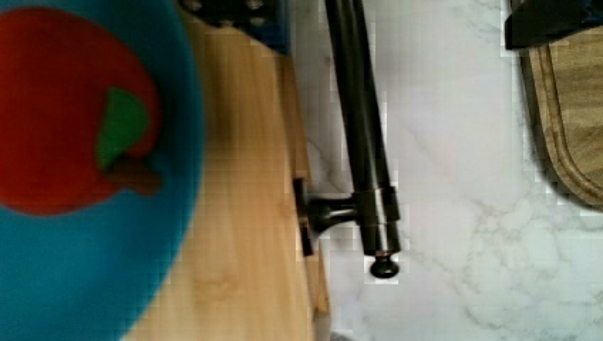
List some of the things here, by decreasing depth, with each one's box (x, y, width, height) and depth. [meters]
wooden cutting board: [522, 28, 81, 181], 0.306 m
black metal handle: [326, 0, 75, 277], 0.240 m
wooden cutting board: [127, 14, 203, 327], 0.205 m
blue plate: [0, 0, 203, 341], 0.204 m
red plush apple: [0, 9, 161, 207], 0.141 m

